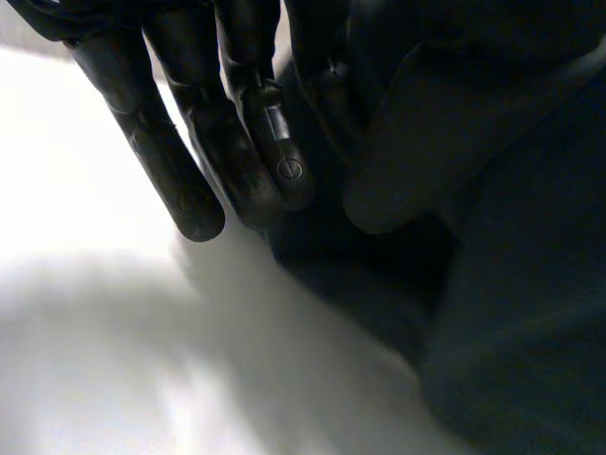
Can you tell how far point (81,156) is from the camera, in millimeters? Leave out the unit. 295
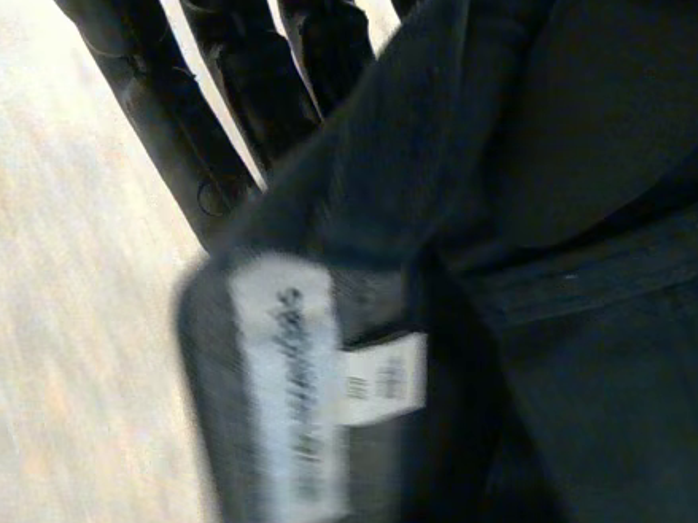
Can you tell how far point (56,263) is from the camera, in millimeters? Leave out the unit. 615
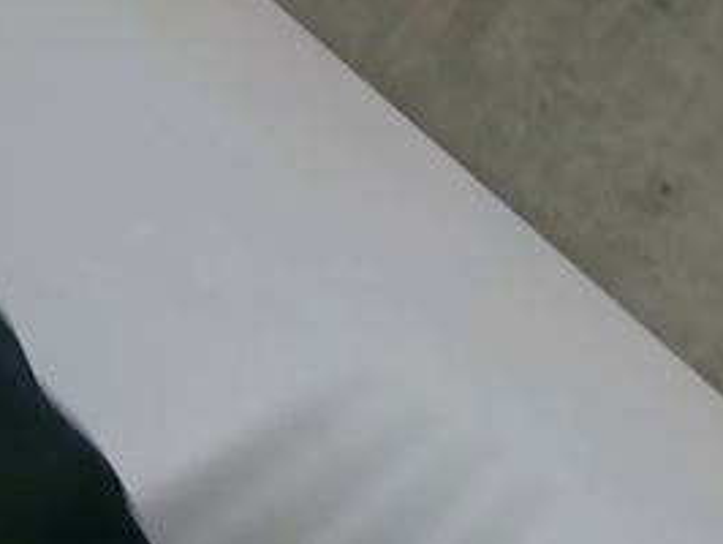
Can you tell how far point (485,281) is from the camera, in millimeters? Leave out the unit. 598
